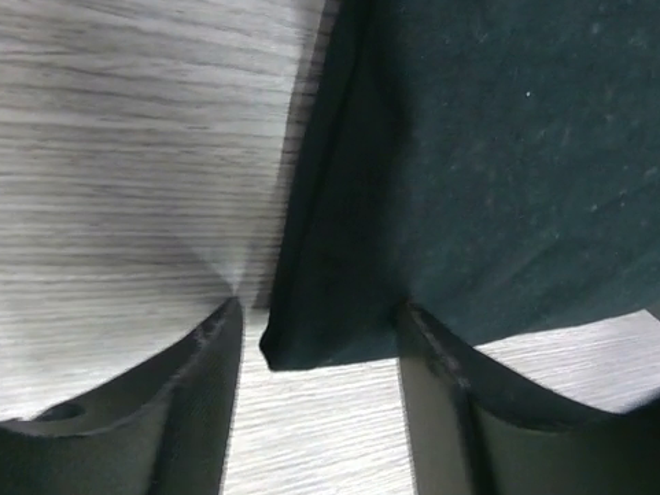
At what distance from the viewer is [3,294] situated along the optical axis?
119mm

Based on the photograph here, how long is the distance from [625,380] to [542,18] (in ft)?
0.852

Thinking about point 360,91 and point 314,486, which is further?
point 314,486

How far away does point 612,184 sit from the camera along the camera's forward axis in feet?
0.602

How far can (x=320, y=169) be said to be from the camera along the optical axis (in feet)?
0.450

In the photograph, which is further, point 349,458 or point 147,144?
point 349,458

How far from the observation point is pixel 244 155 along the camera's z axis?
130 millimetres

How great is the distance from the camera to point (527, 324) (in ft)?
0.677

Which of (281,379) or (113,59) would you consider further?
(281,379)

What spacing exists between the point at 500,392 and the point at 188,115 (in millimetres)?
85

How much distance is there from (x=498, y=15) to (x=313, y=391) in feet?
0.423

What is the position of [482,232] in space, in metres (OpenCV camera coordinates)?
(0.046, -0.005, 0.162)

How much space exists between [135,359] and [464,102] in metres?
0.110

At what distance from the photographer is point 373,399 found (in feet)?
0.674

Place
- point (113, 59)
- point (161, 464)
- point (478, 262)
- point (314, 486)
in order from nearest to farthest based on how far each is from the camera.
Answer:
1. point (161, 464)
2. point (113, 59)
3. point (478, 262)
4. point (314, 486)

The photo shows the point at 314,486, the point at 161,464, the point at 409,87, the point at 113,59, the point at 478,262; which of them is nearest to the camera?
the point at 161,464

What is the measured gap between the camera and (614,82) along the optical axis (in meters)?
0.160

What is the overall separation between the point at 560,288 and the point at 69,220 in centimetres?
16.6

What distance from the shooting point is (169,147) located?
0.394 ft

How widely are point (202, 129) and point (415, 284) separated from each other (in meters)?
0.076

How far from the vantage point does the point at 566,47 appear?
145 mm

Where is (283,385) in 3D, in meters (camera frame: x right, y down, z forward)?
(-0.015, 0.046, 0.178)

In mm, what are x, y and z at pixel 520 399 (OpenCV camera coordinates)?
(28, 22, 79)
